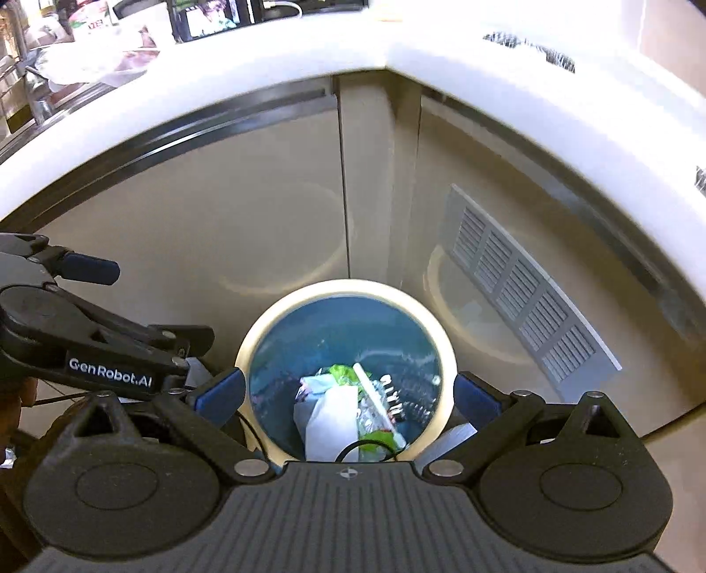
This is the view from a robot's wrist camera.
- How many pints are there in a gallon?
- There are eight pints in a gallon.
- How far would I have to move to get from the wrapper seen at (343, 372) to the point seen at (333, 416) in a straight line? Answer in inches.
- Approx. 4.3 inches.
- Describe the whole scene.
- A black gripper with blue pads reaches towards an open round bin that holds a small pile of mixed rubbish. Behind the bin are plain, slightly shiny panels, one with a slatted vent, under a white countertop. A tap and some clutter can be seen on the counter at the upper left.
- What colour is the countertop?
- The countertop is white.
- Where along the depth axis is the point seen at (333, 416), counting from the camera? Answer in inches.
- Approx. 21.6 inches.
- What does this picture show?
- It shows a robot gripper held over a round bin with some rubbish in it, in the corner below a white counter.
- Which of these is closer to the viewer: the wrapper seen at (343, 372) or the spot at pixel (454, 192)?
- The spot at pixel (454, 192).
